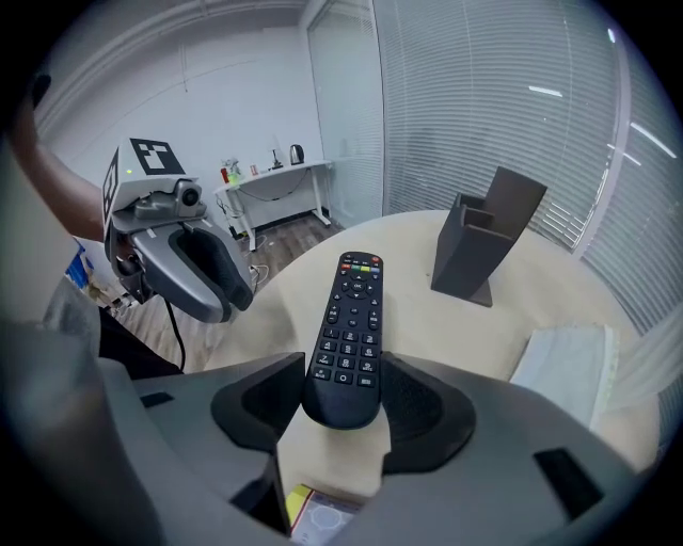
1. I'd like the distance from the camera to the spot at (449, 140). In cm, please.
51.2cm
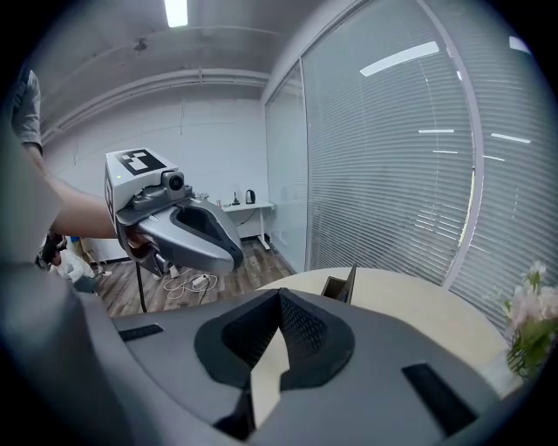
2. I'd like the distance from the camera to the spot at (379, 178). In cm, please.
55.8cm
